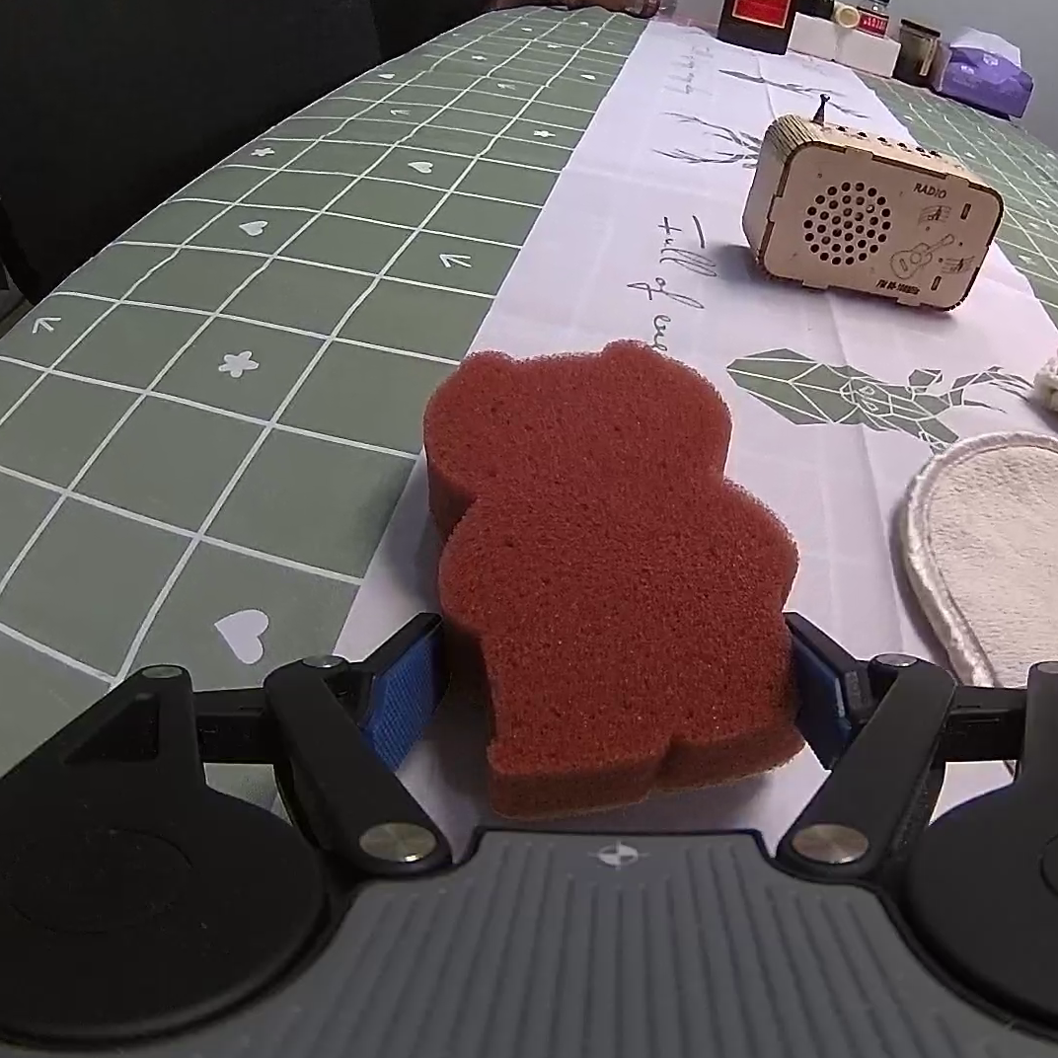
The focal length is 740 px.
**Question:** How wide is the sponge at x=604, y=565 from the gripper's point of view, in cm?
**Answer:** About 7.0 centimeters

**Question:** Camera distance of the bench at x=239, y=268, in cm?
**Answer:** About 26.5 centimeters

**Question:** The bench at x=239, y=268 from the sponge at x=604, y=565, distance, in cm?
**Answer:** About 21.8 centimeters

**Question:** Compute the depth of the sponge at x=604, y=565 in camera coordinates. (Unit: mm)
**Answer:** About 139 millimeters

